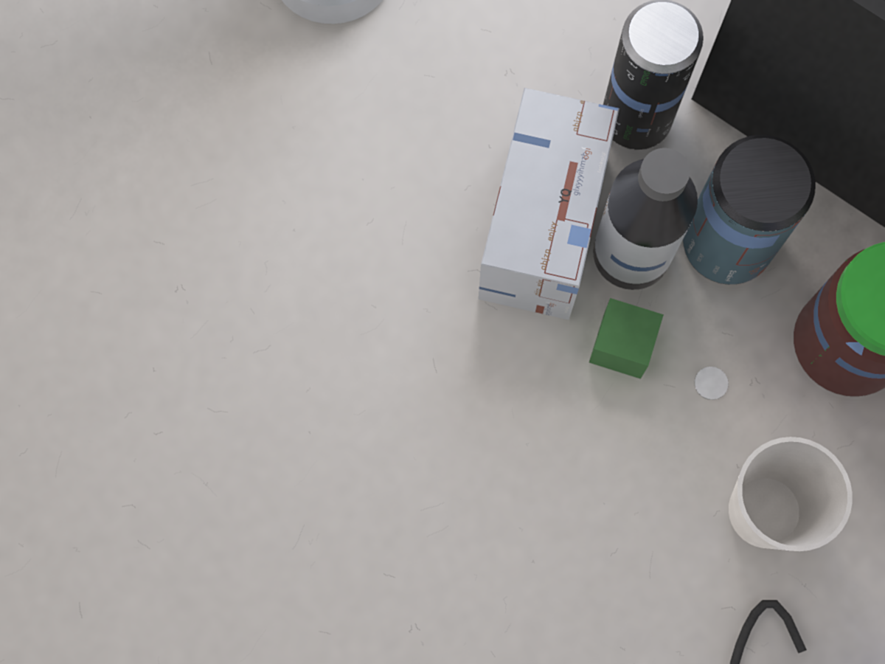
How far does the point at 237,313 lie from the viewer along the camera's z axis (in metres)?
0.968

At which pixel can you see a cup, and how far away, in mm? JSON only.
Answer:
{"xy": [790, 496], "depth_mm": 928}

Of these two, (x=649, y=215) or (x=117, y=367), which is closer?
(x=649, y=215)

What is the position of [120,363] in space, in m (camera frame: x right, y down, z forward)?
(-0.228, 0.022, 0.959)

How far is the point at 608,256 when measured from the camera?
0.934m

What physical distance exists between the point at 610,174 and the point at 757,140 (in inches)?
5.83

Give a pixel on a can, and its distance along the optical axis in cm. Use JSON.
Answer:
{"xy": [748, 208], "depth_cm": 85.8}

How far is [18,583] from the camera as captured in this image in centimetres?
91.8

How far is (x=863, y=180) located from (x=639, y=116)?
0.539 ft

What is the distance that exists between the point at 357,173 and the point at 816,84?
0.330 meters

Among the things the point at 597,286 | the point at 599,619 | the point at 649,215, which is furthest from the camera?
the point at 597,286

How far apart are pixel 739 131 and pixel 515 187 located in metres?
0.204

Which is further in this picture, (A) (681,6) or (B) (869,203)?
(B) (869,203)

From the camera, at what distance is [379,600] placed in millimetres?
914

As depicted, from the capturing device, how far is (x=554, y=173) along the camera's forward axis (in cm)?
91.0

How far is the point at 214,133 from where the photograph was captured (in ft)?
3.297

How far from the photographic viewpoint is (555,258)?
0.894 meters

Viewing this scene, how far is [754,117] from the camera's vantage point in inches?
38.33

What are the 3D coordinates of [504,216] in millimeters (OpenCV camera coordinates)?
(41, -77, 901)
